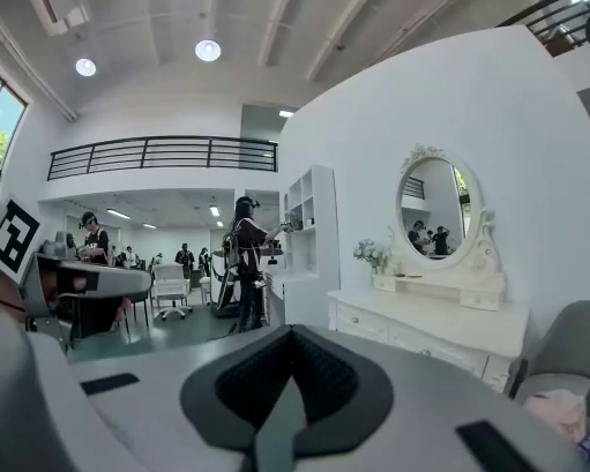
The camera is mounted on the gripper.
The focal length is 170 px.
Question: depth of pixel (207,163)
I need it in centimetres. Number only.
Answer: 325.4

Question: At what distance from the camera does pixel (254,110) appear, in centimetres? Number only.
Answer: 401.8

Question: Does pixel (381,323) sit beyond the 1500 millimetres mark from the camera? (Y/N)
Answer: N

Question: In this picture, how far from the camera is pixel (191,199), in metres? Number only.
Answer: 3.500

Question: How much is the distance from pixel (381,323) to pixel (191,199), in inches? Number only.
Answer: 160.7

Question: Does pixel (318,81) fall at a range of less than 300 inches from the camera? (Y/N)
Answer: Y

